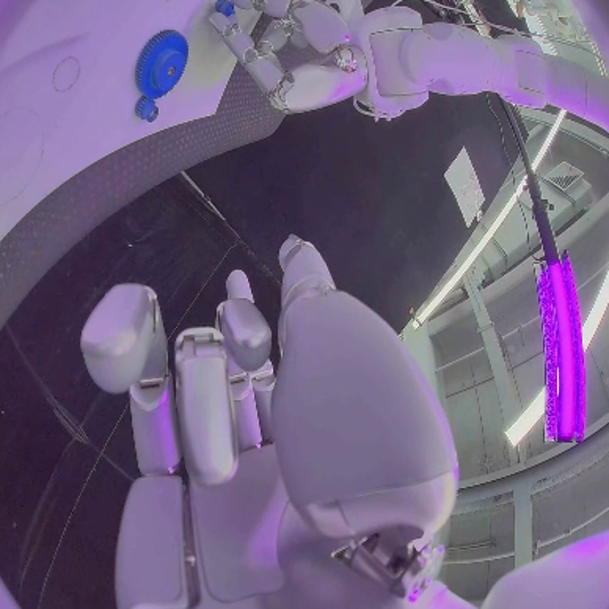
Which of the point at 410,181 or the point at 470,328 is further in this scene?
the point at 470,328

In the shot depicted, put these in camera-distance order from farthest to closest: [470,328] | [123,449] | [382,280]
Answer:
[470,328] > [382,280] > [123,449]

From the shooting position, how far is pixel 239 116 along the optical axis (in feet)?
1.197

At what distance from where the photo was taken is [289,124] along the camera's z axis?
766 mm

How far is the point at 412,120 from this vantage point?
765mm

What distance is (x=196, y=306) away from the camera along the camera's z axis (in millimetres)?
719

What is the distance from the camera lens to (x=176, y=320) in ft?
2.146

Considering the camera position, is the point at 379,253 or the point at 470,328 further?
the point at 470,328

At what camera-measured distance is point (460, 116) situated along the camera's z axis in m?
0.740

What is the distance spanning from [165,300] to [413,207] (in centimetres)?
110.9

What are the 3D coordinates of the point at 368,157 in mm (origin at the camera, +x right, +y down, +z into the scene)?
(282, -522, 834)

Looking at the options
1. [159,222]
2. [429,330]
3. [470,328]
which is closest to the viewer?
[159,222]

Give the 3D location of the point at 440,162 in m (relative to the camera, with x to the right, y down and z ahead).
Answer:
(0.665, -0.563, 0.832)

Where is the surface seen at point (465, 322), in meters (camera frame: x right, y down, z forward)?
(2.194, 0.175, 2.399)

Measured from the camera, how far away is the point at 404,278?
3.424 ft

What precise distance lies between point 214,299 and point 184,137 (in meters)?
0.571

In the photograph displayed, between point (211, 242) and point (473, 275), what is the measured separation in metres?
2.951

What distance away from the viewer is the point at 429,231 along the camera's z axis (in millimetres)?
956

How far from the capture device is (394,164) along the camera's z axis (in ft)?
2.769

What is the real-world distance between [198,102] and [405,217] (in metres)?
0.958

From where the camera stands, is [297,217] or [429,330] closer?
[297,217]

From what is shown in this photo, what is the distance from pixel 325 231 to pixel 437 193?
0.595 meters

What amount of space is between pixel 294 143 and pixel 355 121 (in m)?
0.277
